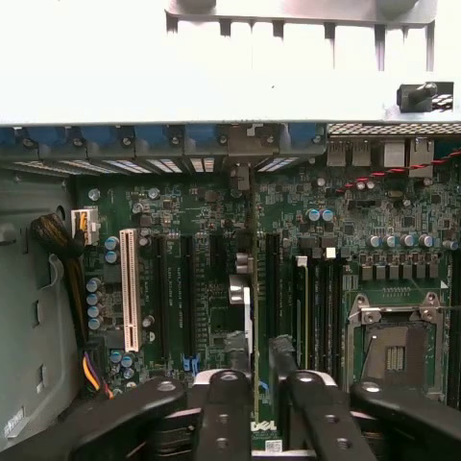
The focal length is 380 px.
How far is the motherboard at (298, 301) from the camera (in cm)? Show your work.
Real size ~ 27.4 cm
Opposite edges: (89, 322), (452, 286)
Size in pixels = sqrt((452 - 89)**2 + (322 - 286)**2) = 365 px
Distance from the camera = focal length * real size / size in pixels = 380 * 27.4 / 365 = 28.5 cm
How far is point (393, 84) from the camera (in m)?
0.125
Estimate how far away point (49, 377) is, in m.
0.229
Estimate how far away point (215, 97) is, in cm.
12.2
